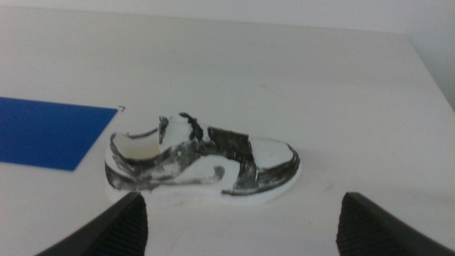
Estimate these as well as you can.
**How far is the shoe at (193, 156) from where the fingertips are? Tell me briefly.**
Around 0.15 metres to the shoe at (193, 156).

